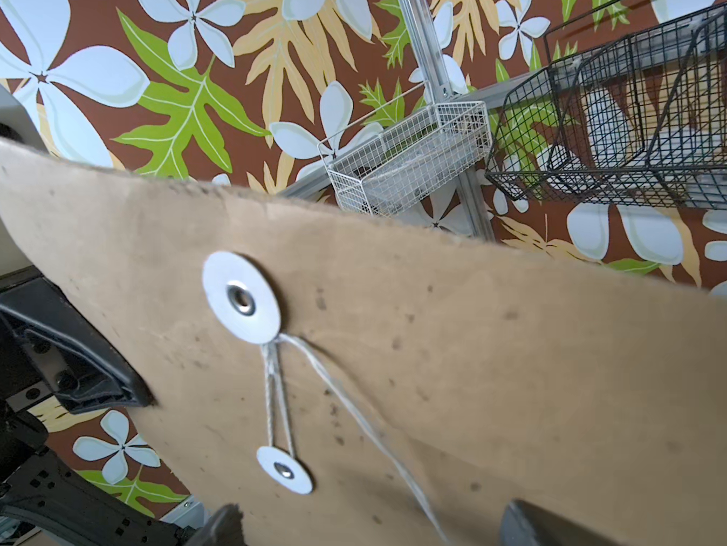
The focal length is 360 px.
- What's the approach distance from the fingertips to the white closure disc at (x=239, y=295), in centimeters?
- The white closure disc at (x=239, y=295): 1.7 cm.
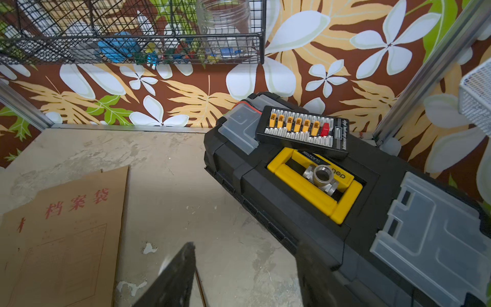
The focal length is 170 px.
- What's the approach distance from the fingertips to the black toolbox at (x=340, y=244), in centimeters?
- The black toolbox at (x=340, y=244): 7.8 cm.
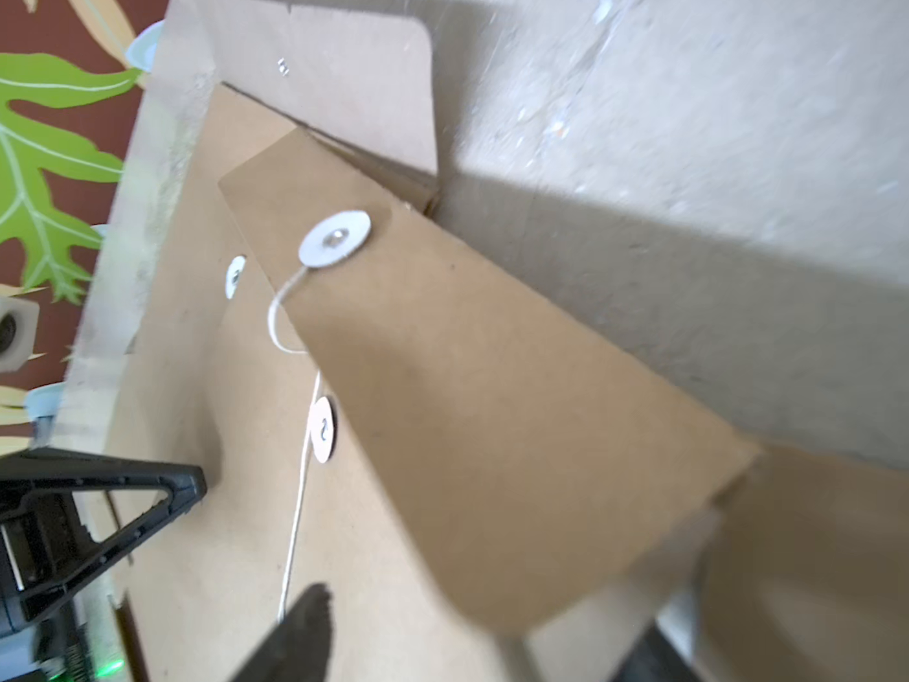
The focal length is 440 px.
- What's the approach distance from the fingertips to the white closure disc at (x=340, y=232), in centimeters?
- The white closure disc at (x=340, y=232): 7.0 cm.
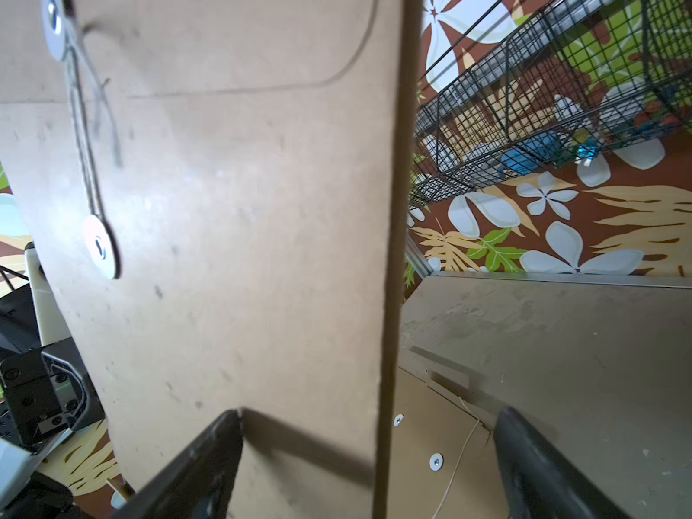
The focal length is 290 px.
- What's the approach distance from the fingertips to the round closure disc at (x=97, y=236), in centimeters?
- The round closure disc at (x=97, y=236): 4.7 cm.
